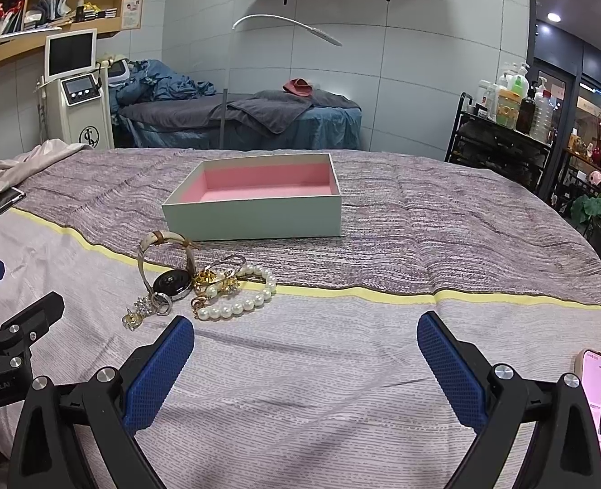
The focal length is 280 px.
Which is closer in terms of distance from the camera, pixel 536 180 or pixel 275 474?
pixel 275 474

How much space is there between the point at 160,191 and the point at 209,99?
125.7 cm

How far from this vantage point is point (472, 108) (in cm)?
71.6

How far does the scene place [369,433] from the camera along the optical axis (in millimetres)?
121

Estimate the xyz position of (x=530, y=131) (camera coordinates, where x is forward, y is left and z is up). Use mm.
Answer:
(607, -739, 357)

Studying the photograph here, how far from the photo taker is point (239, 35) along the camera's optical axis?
1542 millimetres

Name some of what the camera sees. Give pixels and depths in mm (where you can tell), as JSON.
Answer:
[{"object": "beige strap", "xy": [172, 280], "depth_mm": 234}, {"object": "pearl bracelet", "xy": [235, 305]}]

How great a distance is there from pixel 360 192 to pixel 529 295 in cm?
26.5

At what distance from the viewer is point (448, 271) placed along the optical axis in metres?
0.231

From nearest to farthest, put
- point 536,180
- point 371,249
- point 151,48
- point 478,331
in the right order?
point 478,331, point 371,249, point 536,180, point 151,48

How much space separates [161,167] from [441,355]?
0.572m

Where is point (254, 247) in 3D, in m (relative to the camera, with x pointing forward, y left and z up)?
(0.291, 0.048, -0.003)

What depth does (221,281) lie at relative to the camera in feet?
0.762

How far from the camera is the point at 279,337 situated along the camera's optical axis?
18.7 centimetres

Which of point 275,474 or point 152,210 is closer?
point 275,474

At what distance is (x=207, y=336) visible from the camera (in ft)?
0.619

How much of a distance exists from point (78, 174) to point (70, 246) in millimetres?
336

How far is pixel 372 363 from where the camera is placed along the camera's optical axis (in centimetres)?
16.7
